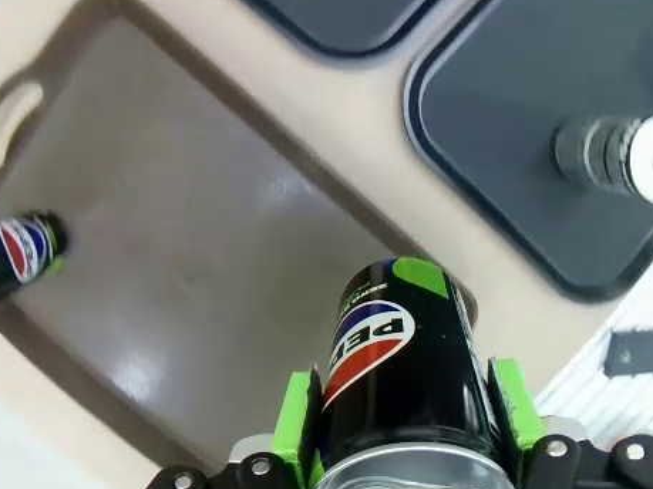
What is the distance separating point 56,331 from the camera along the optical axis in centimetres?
40.0

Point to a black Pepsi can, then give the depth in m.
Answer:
(401,394), 0.112 m

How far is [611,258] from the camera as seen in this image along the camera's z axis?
39.4 centimetres

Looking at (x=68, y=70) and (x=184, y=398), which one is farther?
(x=184, y=398)

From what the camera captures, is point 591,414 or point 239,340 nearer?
point 239,340

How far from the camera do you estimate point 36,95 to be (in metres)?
0.353

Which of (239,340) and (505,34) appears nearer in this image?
(505,34)

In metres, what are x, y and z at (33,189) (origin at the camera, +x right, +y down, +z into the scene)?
(-0.239, -0.043, 0.372)

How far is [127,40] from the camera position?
34.9 centimetres

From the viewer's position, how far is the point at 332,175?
376 millimetres

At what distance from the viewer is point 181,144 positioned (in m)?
0.368

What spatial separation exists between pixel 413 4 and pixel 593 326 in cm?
31.0

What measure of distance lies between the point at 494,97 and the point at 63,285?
0.375 meters

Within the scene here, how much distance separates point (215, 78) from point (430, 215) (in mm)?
190

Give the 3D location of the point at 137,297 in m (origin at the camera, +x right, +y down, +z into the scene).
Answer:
(-0.152, 0.043, 0.394)

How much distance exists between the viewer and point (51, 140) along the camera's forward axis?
1.195ft

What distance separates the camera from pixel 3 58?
35.1 centimetres

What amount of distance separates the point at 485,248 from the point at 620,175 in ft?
0.440
